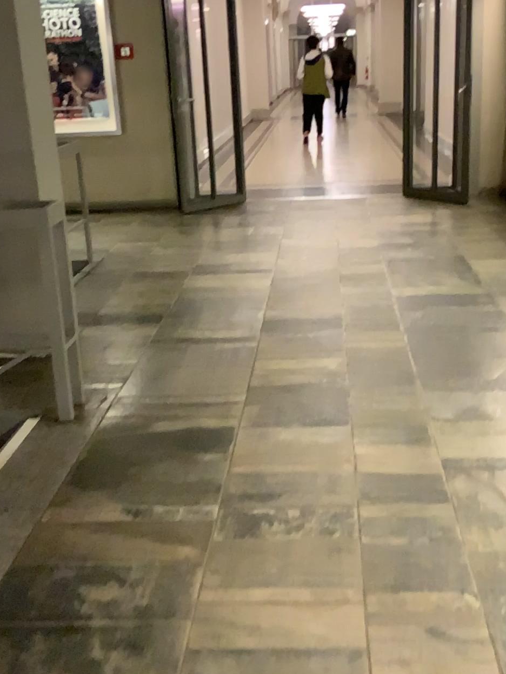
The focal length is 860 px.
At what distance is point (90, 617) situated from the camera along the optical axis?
233cm

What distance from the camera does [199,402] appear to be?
371cm

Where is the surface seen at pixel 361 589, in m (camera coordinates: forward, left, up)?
(2.36, -0.30, -0.69)

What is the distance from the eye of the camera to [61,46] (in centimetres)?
439

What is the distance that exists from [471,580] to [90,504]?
1.27 m

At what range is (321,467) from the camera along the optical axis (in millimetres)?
3073

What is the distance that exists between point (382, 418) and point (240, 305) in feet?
5.46

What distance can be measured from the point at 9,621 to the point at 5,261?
1.93 metres

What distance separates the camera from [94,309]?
4923 millimetres

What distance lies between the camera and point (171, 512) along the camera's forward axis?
111 inches

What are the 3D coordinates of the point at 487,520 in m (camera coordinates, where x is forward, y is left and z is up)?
(2.66, -0.73, -0.57)

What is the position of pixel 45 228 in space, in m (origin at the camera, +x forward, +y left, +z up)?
(3.53, 0.85, 0.45)

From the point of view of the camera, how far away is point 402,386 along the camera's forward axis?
3.76m

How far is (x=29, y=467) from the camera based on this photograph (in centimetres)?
322

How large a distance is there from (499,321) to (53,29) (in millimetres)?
2755

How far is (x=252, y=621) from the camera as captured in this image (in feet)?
7.43
